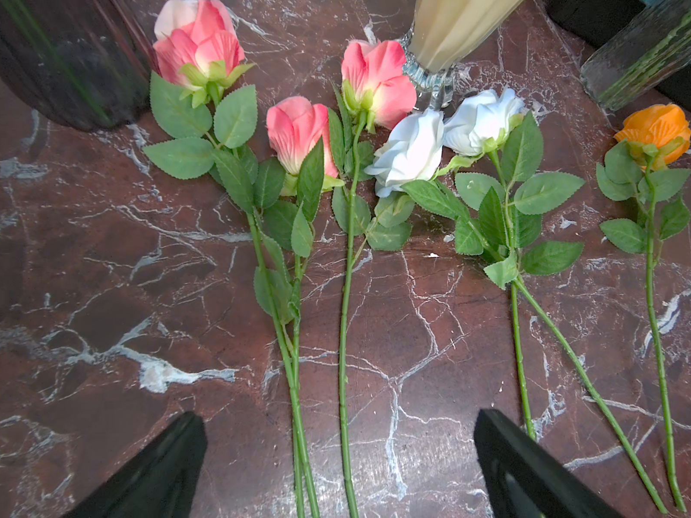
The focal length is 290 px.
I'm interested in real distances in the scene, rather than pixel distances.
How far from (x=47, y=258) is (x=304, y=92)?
254mm

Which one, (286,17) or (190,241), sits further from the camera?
(286,17)

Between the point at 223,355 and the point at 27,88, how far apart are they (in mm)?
220

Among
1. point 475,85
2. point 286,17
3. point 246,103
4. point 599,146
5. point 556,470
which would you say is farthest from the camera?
point 599,146

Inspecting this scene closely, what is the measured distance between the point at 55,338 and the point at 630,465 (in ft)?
1.67

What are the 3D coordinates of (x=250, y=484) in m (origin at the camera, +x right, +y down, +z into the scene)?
(-0.069, 0.153, 0.209)

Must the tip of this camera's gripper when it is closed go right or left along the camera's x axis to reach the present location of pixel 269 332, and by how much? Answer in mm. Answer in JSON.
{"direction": "left", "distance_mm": 61}

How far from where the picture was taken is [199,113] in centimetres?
25.1

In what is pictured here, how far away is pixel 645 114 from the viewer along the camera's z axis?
374 mm

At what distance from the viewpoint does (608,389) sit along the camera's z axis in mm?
304

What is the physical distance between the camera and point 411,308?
0.27m

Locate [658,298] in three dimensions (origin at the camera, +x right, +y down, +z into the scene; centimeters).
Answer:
(37.3, 4.4, 35.3)

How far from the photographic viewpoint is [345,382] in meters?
0.24

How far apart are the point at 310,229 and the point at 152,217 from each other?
0.13m

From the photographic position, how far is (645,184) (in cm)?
35.9

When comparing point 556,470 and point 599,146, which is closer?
point 556,470

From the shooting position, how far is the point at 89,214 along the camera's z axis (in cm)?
22.3

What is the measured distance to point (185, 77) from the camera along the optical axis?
0.24 meters

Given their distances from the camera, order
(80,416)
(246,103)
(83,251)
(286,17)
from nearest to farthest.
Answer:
(80,416) < (83,251) < (246,103) < (286,17)

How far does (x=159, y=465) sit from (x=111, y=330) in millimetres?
187

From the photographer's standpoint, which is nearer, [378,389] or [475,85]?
[378,389]

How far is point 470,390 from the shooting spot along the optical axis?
0.876ft

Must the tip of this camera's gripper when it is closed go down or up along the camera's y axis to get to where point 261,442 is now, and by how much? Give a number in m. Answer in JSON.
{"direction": "down", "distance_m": 0.079}

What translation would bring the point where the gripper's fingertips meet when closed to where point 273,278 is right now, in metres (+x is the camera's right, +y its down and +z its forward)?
(-0.057, -0.035, 0.137)

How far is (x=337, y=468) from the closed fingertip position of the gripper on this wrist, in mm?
166

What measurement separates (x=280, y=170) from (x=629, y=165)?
442 millimetres

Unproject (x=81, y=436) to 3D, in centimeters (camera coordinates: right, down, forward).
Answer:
(-17.8, 11.2, 19.2)
